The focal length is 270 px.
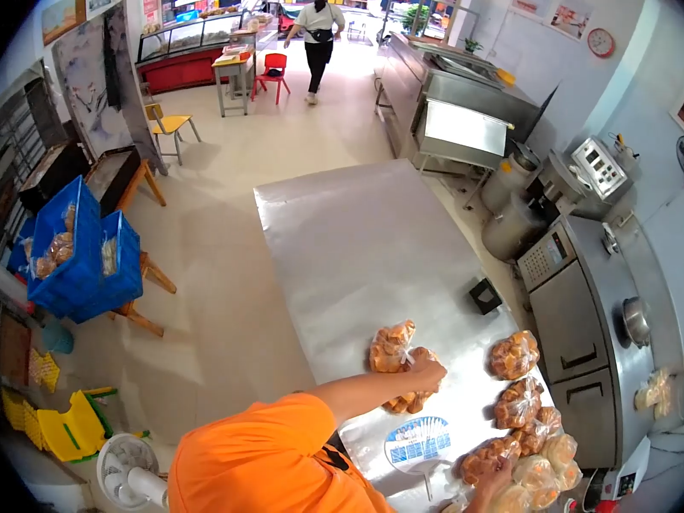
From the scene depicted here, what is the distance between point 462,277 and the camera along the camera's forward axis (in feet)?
3.265

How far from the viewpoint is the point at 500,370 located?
73.6 centimetres

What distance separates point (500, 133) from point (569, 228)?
894 mm

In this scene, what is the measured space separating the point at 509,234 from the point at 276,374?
198.3cm

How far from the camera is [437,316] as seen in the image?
2.970 ft

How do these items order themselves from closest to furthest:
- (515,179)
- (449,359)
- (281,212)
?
(449,359) → (281,212) → (515,179)

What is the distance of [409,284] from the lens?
3.149 feet

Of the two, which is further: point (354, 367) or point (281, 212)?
point (281, 212)

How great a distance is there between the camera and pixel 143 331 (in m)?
1.107

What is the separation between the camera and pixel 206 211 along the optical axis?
6.015 feet

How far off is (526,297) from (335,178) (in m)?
1.812

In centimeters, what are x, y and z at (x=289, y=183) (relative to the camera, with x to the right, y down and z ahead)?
(-24.3, -33.1, 115.6)

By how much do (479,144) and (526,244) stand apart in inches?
34.48

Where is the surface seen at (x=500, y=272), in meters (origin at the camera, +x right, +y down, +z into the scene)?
(1.331, 0.138, 1.944)

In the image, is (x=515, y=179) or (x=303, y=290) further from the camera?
(x=515, y=179)

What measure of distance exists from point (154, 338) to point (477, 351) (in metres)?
1.559

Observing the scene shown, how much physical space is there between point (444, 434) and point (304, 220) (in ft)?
3.089

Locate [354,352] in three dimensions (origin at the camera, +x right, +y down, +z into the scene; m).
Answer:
(0.037, 0.308, 0.810)

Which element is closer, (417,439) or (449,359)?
(417,439)

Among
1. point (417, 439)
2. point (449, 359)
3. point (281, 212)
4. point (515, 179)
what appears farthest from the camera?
point (515, 179)

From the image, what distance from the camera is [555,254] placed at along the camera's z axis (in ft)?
4.532

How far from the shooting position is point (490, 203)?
1978 millimetres

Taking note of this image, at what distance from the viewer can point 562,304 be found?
1268mm
